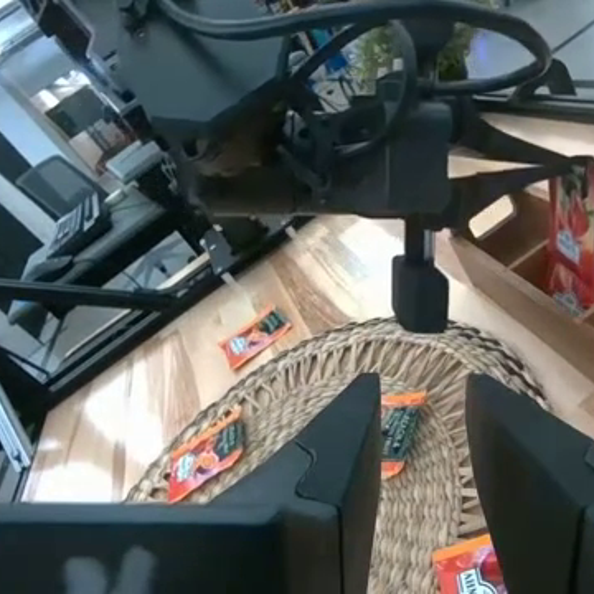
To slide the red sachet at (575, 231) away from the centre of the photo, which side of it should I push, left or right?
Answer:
left
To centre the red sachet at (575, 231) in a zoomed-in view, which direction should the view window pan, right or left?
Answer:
right
